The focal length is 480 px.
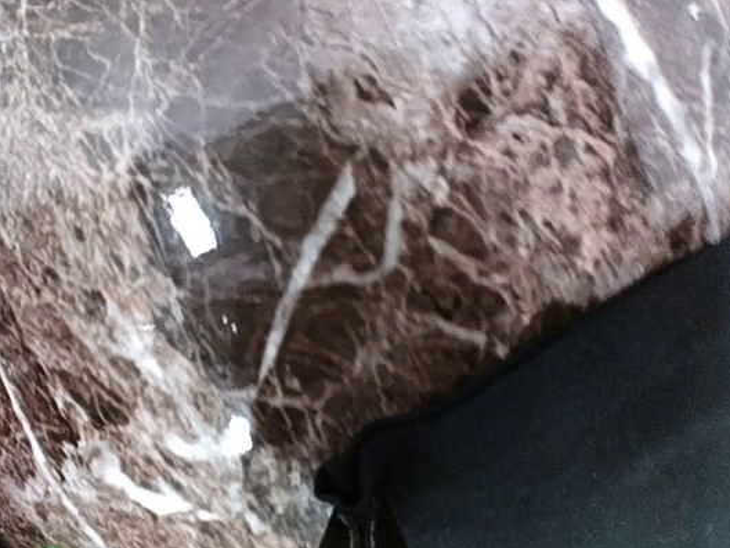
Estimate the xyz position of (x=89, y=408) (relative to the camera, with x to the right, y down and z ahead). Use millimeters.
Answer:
(-60, 30, 89)

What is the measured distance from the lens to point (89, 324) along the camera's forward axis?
8.4 cm

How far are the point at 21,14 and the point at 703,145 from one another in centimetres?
13.5

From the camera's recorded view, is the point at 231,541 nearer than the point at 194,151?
No

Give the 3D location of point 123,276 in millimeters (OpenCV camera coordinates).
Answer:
(-45, 1, 81)

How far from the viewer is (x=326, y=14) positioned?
68 mm

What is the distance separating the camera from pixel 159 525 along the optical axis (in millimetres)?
99

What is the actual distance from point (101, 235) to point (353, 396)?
56 millimetres

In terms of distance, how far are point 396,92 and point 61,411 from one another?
9.7 cm

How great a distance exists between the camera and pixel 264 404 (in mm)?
88

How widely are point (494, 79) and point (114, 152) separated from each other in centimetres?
6.7

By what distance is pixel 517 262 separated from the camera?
8.0cm

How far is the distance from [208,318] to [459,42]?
2.55 inches

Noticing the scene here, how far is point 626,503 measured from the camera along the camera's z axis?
0.312 feet

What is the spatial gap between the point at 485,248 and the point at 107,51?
7.6 centimetres

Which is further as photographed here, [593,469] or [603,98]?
[593,469]

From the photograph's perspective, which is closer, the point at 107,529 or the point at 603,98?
the point at 603,98

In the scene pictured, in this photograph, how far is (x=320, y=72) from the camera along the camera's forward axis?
0.233 ft

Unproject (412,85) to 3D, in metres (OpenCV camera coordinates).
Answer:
(0.008, -0.030, 0.072)

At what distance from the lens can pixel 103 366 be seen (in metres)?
0.086

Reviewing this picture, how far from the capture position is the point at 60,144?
74mm
